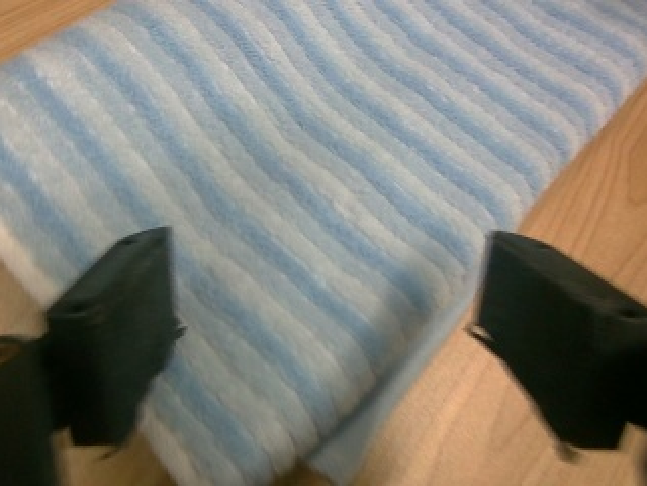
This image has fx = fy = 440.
nearest pick (the surface at (508, 98), the surface at (389, 201)): surface at (389, 201)
pixel of the towel: (294, 191)
